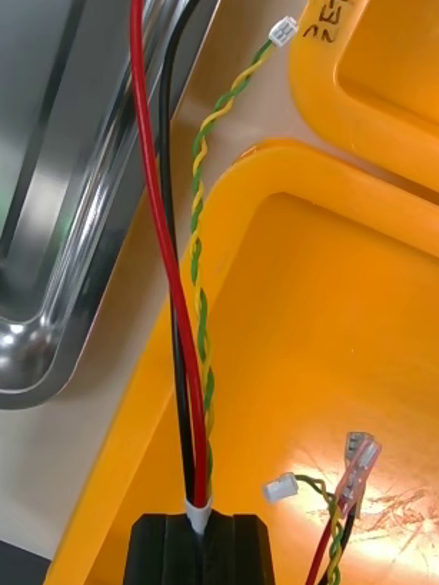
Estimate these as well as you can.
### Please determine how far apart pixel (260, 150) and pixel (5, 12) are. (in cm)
approx. 13.1 centimetres

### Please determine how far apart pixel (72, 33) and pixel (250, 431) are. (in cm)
approx. 20.4 centimetres

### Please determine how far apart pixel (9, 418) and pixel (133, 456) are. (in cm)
approx. 11.1 centimetres

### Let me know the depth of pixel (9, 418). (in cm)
approx. 30.3 centimetres

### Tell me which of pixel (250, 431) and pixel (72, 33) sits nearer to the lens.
pixel (72, 33)

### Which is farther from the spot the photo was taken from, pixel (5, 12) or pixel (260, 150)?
pixel (5, 12)

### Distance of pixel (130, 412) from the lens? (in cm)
approx. 21.6 centimetres

